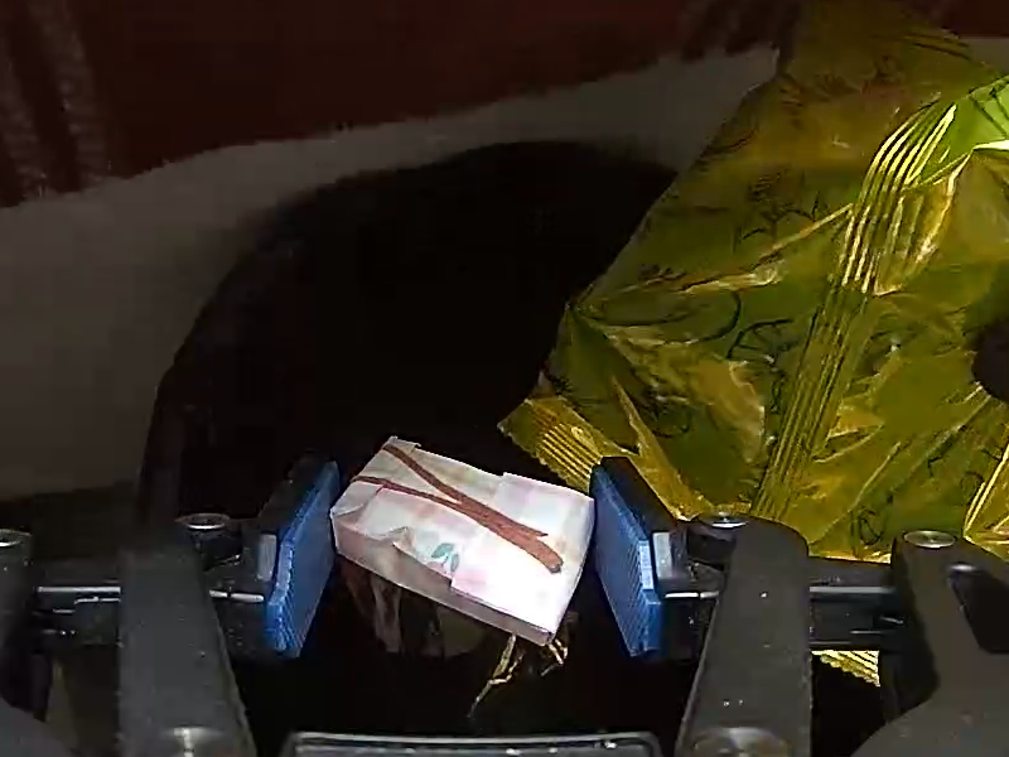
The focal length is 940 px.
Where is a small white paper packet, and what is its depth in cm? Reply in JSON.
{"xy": [493, 546], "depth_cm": 14.0}
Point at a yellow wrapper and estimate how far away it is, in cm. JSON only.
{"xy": [775, 347], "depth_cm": 16.1}
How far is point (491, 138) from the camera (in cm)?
30.8
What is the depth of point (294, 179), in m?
0.302
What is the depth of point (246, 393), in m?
0.293
